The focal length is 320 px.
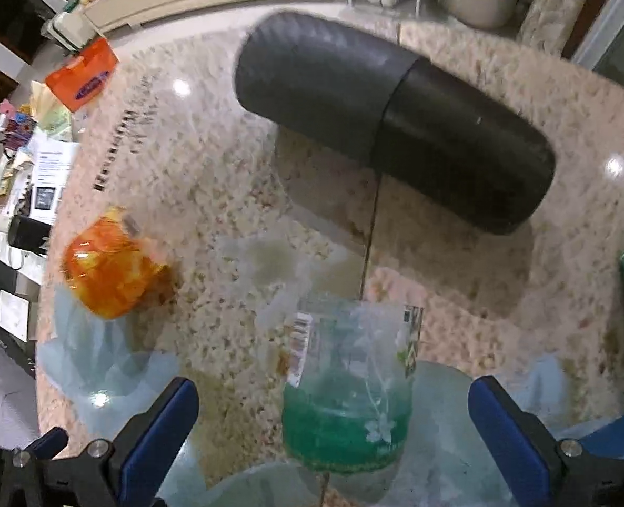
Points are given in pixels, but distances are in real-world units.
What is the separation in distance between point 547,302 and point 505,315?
2.7cm

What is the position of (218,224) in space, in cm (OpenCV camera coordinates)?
(-5.3, -1.7, 17.8)

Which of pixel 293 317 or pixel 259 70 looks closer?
pixel 259 70

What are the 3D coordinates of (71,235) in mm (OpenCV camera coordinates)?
(-196, -20, 209)

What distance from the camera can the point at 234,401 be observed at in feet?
0.510

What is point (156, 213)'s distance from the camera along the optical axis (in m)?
0.190

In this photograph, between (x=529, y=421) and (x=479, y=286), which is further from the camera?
(x=479, y=286)

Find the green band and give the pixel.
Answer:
(350, 391)

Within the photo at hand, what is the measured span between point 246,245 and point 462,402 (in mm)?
137

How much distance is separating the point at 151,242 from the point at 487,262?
19.3 cm

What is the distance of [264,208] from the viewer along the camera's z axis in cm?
17.3

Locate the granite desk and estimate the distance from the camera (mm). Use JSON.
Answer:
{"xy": [515, 307], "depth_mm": 135}

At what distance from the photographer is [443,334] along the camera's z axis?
141 millimetres

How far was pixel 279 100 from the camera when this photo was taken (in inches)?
5.37

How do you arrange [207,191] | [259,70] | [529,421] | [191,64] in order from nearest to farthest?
[529,421] → [259,70] → [207,191] → [191,64]

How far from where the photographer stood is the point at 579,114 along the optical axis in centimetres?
14.6

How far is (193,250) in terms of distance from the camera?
0.584 feet

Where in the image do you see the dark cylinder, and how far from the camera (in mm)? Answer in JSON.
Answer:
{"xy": [395, 118], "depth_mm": 117}

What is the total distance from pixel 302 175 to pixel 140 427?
5.57 inches

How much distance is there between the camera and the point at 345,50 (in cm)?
11.5
